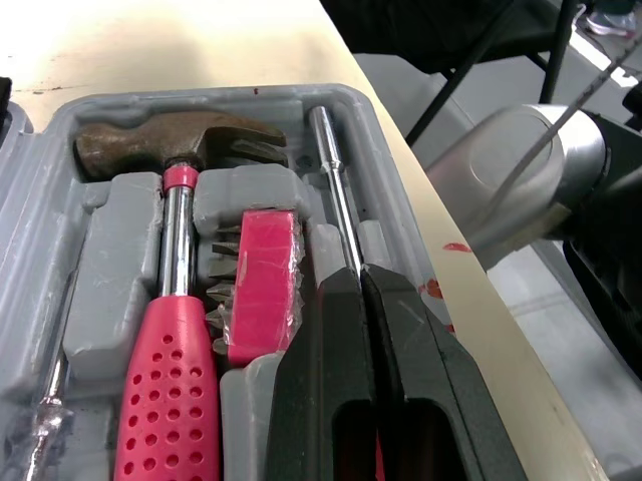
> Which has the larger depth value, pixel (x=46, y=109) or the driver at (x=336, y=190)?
Pixel (x=46, y=109)
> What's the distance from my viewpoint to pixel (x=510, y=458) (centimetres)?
About 5.2cm
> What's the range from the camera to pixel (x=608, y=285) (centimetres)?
About 24.0cm
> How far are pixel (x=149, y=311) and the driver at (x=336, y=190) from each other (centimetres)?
About 6.6cm
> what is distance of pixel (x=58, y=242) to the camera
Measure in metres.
About 0.112m
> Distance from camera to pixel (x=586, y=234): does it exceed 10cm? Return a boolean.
True
